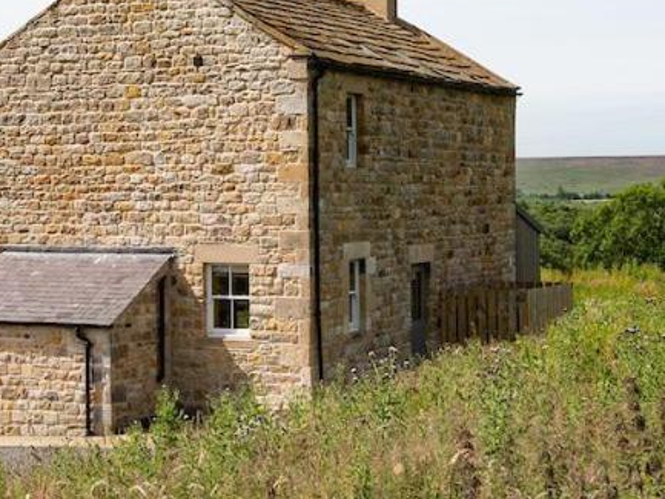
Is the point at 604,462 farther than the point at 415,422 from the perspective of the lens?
No

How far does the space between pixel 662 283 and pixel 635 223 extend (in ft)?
143

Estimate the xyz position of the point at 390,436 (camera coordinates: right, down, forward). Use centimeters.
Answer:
(38, 124, 1053)

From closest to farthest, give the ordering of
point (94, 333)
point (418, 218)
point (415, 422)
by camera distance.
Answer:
point (415, 422) → point (94, 333) → point (418, 218)

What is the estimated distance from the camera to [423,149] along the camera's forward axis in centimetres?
2663

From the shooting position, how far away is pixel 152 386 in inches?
885

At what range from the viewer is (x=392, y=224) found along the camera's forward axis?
25.2m

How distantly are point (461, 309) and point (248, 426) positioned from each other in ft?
50.4

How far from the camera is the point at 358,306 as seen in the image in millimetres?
23915

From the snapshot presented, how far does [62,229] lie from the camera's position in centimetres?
2354

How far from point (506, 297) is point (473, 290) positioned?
0.72 metres

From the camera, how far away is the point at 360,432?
1081 centimetres

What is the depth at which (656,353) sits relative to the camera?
1252 centimetres

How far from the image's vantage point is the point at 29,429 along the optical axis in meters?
21.6

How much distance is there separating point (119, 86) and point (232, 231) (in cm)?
284

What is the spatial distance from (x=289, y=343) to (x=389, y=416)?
10633 mm

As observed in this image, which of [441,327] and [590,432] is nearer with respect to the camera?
[590,432]

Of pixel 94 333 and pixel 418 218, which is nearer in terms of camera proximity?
pixel 94 333

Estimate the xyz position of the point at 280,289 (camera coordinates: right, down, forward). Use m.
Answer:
(-0.76, 0.57, 22.34)

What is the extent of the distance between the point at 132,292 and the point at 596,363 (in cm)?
996

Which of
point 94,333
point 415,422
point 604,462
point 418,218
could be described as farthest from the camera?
point 418,218

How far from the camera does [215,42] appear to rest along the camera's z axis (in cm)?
2245

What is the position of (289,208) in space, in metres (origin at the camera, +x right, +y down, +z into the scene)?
(-0.62, -0.60, 22.15)
